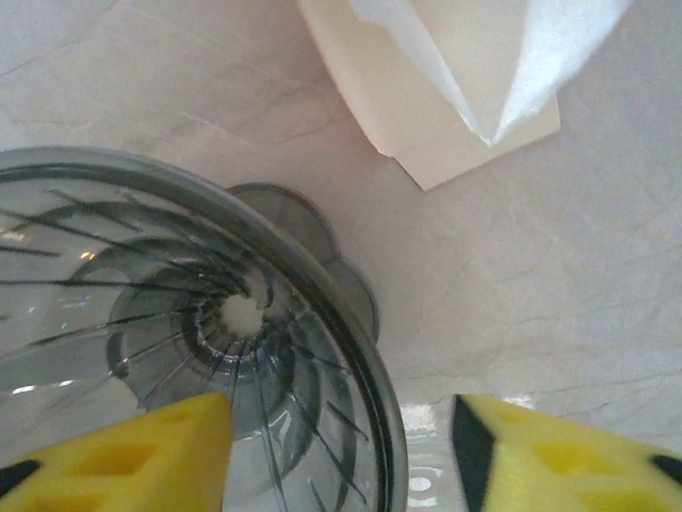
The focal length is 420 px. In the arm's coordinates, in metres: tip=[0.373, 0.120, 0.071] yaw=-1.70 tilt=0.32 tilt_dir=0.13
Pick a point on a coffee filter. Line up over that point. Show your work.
Coffee filter: at (448, 85)
Spot straight below the gripper: (355, 333)
Gap right in the image ≈ 0.029 m
Gap up in the image ≈ 0.080 m
Image right, in the arm's axes = (cos(yaw), sin(yaw)) = (cos(-1.70), sin(-1.70)) = (-0.129, -0.992)
Image up, in the arm's axes = (-sin(yaw), cos(yaw)) = (0.992, -0.129)
Move = gap right × image right + gap up × image up = 0.029 × (-0.129, -0.992) + 0.080 × (0.992, -0.129) = (0.076, -0.039) m
Target = tip + move = (0.373, 0.120) + (0.076, -0.039) = (0.449, 0.081) m
Length of the move = √(0.076² + (-0.039)²) = 0.085 m
Lined up to begin with (within 0.02 m)? 0.085 ≥ 0.02, so no
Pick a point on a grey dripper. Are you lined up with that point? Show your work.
Grey dripper: at (213, 320)
Spot straight below the gripper: (355, 333)
Gap right in the image ≈ -0.050 m
Gap up in the image ≈ 0.005 m
Image right, in the arm's axes = (cos(yaw), sin(yaw)) = (cos(-1.70), sin(-1.70)) = (-0.129, -0.992)
Image up, in the arm's axes = (-sin(yaw), cos(yaw)) = (0.992, -0.129)
Move = gap right × image right + gap up × image up = -0.050 × (-0.129, -0.992) + 0.005 × (0.992, -0.129) = (0.011, 0.049) m
Target = tip + move = (0.373, 0.120) + (0.011, 0.049) = (0.384, 0.169) m
Length of the move = √(0.011² + 0.049²) = 0.050 m
Lined up (within 0.02 m)? 0.050 ≥ 0.02, so no
